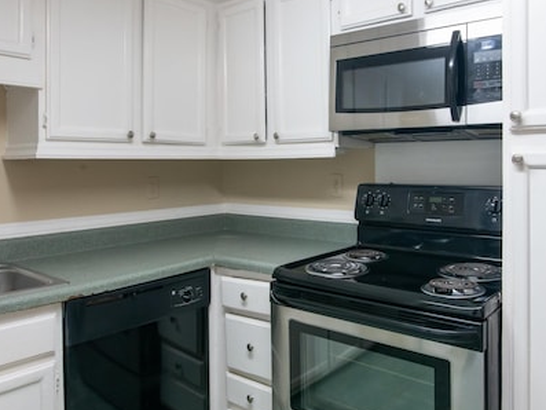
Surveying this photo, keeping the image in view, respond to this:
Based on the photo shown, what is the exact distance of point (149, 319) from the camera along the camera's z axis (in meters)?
1.93

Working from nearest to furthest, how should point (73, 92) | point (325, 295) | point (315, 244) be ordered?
1. point (325, 295)
2. point (73, 92)
3. point (315, 244)

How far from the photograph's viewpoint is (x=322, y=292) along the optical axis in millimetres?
1716

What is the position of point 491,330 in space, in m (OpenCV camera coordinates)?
(0.63, 0.36, 1.45)

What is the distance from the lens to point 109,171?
2.49 m

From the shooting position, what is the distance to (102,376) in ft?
5.94

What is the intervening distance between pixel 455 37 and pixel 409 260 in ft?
2.85

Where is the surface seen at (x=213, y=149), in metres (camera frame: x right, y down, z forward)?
(-0.32, -0.30, 2.61)

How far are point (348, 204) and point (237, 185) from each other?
820 mm

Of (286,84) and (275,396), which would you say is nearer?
(275,396)

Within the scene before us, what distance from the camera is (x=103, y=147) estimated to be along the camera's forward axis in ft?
6.98

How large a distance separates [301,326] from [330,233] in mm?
793

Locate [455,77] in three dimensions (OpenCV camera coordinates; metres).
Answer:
(0.65, -0.45, 1.73)

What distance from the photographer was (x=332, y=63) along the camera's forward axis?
212 centimetres

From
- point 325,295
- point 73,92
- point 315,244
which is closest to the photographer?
point 325,295

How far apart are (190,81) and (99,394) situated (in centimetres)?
148

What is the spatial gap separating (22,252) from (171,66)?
3.57 feet

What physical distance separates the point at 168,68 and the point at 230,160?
83 cm

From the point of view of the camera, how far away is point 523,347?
4.74ft

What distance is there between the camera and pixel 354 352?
1676 millimetres

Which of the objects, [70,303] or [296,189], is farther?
[296,189]

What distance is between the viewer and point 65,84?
1.98 meters
